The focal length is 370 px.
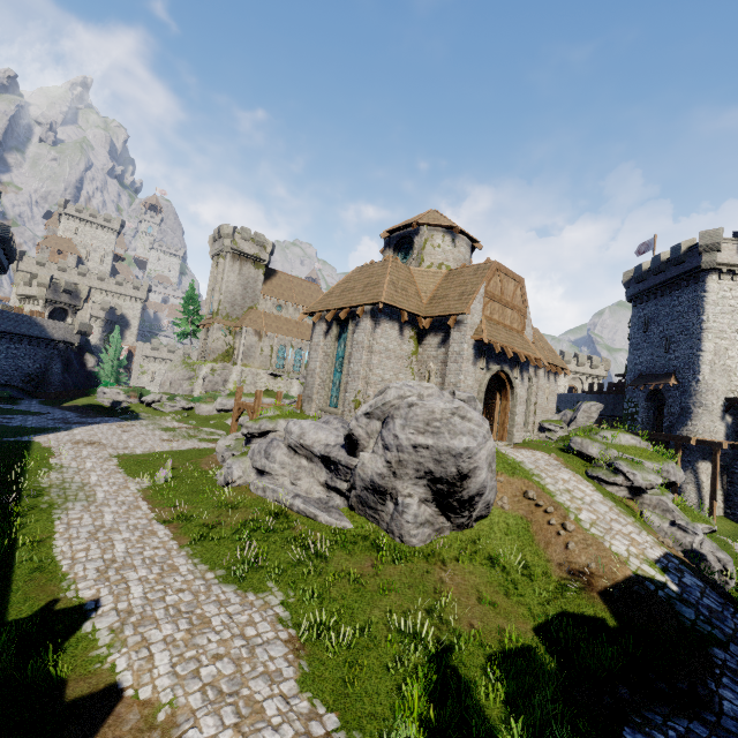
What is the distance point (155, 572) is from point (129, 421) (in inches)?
1213

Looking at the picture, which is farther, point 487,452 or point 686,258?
point 686,258

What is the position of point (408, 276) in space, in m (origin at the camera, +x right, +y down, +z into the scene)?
(2.18, -5.10, 20.27)

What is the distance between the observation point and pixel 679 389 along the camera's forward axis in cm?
3188

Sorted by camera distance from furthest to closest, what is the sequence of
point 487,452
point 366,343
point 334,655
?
point 366,343, point 487,452, point 334,655

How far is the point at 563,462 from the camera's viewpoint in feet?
57.3

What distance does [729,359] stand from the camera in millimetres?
29750

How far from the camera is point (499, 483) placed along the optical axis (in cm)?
1429

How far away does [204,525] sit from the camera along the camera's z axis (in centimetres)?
1361

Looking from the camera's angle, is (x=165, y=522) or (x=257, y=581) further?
(x=165, y=522)

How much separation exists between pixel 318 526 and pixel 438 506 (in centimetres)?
457

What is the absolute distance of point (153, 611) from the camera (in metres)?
8.66

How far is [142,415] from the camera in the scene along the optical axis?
39812 millimetres

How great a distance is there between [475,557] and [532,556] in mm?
1754

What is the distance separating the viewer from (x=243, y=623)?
866cm

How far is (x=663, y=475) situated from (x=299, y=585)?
55.7ft

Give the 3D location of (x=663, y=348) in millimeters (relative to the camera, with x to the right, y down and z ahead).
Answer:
(27471, -1882, 34406)

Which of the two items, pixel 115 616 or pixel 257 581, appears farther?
pixel 257 581

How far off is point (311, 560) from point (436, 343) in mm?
11421

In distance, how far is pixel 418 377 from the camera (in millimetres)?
19234

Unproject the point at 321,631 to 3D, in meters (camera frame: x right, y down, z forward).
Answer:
(-1.15, 6.30, 8.86)

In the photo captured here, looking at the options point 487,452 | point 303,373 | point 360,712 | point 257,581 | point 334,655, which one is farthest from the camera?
point 303,373

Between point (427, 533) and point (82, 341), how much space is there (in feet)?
206
